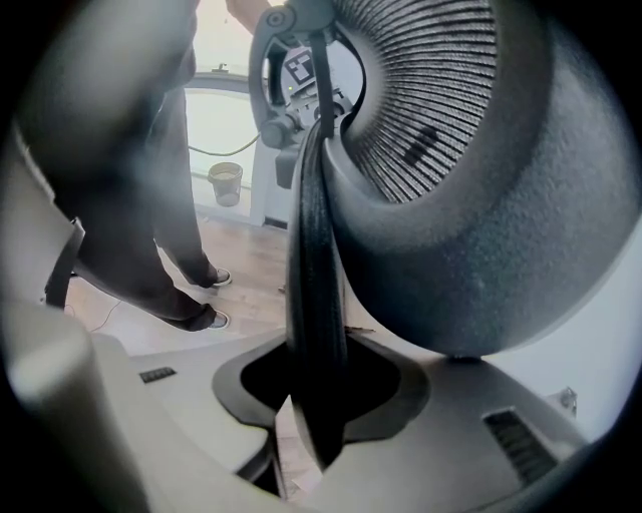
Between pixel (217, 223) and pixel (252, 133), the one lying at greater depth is pixel (217, 223).
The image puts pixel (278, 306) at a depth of 103 centimetres.
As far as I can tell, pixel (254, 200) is 105 centimetres from the camera.
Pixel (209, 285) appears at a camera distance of 86 centimetres.
